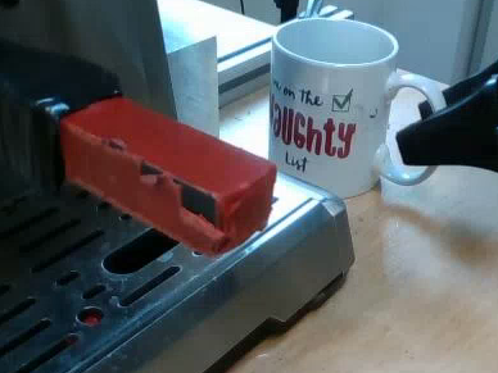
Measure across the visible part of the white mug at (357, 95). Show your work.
Physical size ≈ 11.7 cm
Edges: (353, 195), (361, 22)
Size in the image = √((361 − 353)² + (195 − 22)²) = 173 px
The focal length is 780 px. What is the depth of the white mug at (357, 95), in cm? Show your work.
Distance = focal length × physical size / size in the image = 780 × 11.7 / 173 = 52.8 cm
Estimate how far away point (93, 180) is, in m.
0.172
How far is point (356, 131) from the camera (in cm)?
49.6
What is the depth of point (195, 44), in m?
0.512
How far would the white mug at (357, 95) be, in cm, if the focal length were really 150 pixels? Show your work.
Distance = focal length × physical size / size in the image = 150 × 11.7 / 173 = 10.1 cm
